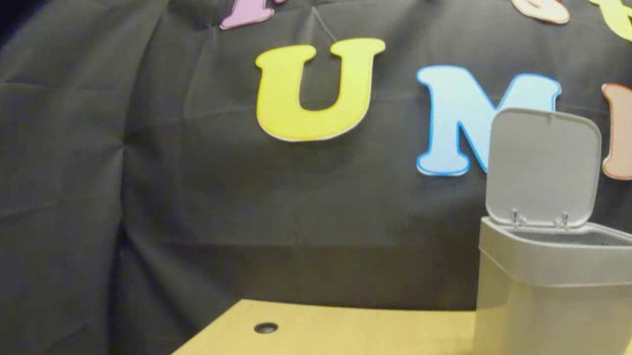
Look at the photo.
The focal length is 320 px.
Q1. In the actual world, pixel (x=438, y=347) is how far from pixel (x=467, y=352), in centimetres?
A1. Approx. 6.6 cm.

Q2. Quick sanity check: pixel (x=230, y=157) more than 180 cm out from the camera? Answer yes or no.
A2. No.

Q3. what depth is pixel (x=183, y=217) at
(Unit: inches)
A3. Approx. 37.4 in.

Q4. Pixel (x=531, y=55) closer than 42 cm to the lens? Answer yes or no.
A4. No.

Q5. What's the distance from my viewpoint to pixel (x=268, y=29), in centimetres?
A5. Approx. 91.8 cm.

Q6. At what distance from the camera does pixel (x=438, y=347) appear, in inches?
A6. Approx. 20.6 in.

